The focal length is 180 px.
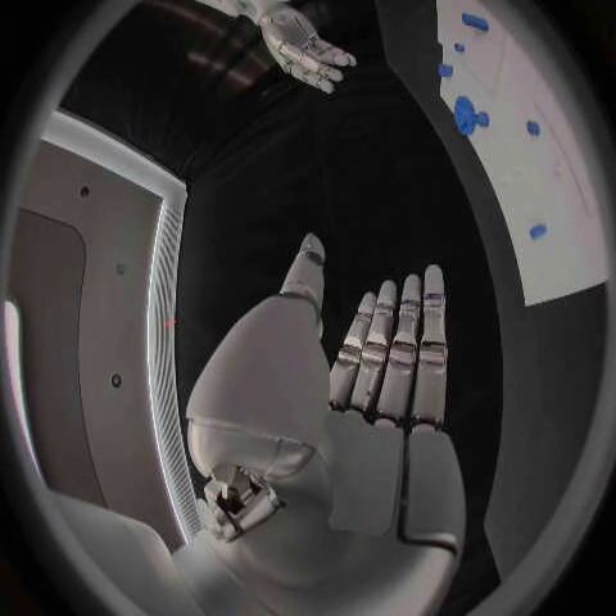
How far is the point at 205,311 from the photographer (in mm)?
992

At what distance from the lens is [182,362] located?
100.8 centimetres

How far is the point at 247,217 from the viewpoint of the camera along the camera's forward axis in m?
0.99

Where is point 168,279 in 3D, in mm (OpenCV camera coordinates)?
(-1151, -185, 1138)

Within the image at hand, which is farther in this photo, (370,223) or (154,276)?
(154,276)

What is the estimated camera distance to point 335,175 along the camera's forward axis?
79.6cm

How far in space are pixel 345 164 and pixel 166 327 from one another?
147.2 cm

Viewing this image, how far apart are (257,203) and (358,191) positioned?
609 mm

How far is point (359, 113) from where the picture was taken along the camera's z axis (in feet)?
2.59

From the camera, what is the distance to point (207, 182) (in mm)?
1301

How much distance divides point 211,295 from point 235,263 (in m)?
0.24

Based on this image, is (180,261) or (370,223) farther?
(180,261)

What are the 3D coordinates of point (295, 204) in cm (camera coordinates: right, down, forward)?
(-8.2, -43.5, 86.8)

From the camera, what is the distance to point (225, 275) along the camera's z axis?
3.219 feet

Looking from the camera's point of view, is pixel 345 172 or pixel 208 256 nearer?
pixel 345 172

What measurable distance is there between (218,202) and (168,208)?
61.9cm

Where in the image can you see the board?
(565, 231)

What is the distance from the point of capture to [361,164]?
2.460 ft
